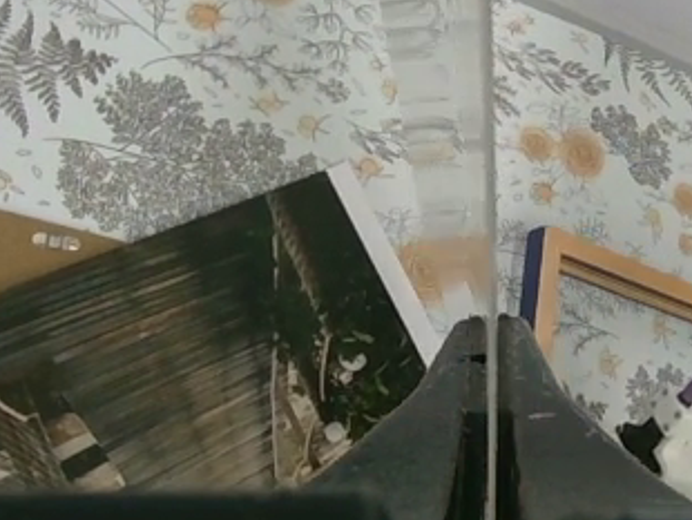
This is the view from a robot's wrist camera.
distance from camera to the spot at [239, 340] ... 0.519 meters.
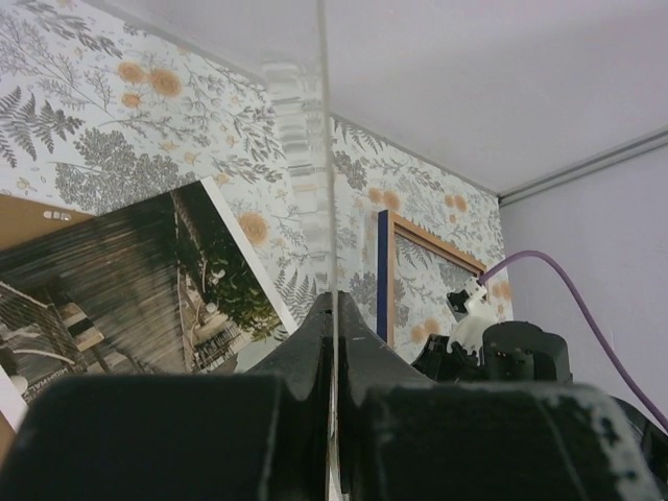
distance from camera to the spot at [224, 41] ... 0.569 meters.
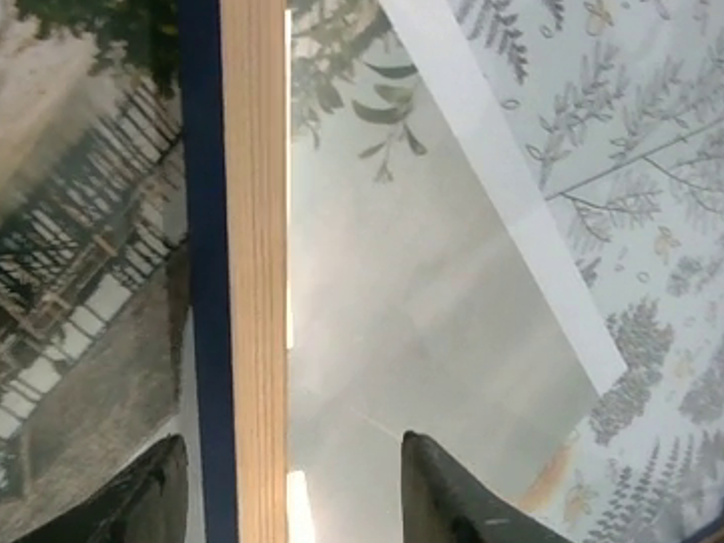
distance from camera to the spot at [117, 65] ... 0.160 meters.
